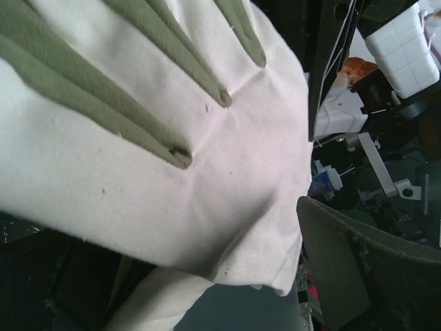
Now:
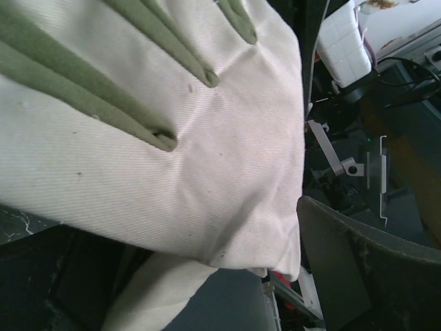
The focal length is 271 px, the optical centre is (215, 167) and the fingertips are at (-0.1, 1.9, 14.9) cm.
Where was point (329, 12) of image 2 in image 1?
[389, 18]
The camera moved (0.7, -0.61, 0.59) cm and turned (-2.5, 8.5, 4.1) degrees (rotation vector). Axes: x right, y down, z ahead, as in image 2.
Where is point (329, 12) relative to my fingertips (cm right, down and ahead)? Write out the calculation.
Same point in image 1: (389, 18)
Lens distortion: small
Corrected for the turn = (389, 18) rotated by (2.5, -8.5, -4.1) degrees = (330, 4)
Parallax in y = 4 - 12 = -8 px, too small to triangulate
Estimated depth ≈ 29.0 cm
Right of the camera ≈ 12.4 cm
Down from the camera ≈ -16.9 cm
From the fingertips = (right, down, depth) - fingertips = (12.4, -16.9, 29.0) - (-0.1, 1.9, 14.9) = (12.5, -18.8, 14.1) cm
Between the fingers? no
